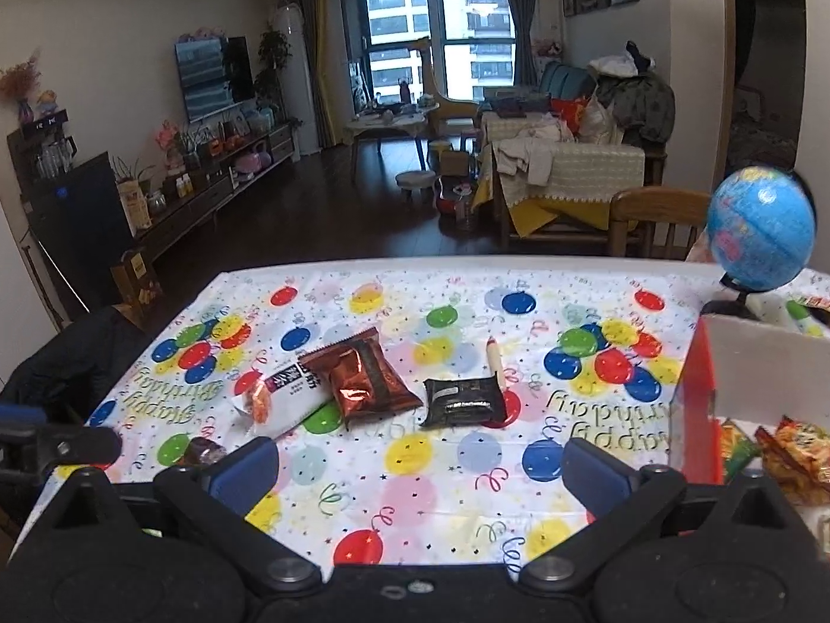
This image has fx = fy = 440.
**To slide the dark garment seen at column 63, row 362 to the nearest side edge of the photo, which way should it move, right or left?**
left

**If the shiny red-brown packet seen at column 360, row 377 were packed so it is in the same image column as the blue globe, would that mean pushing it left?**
no

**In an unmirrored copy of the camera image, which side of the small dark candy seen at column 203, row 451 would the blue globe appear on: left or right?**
right

